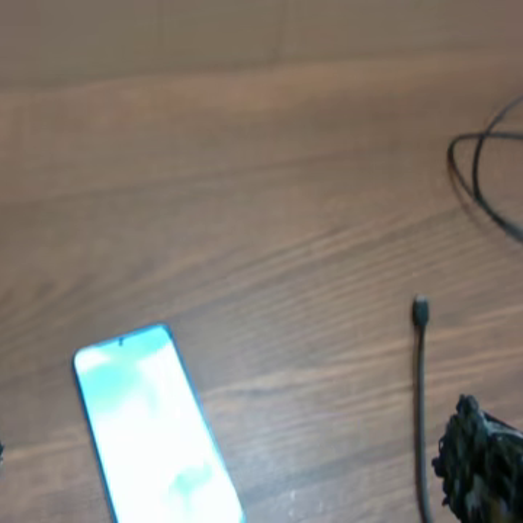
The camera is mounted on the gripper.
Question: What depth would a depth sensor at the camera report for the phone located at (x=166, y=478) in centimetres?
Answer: around 31.0 cm

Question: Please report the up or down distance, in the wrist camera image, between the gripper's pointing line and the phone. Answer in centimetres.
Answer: down 19.2 cm

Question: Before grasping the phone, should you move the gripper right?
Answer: no

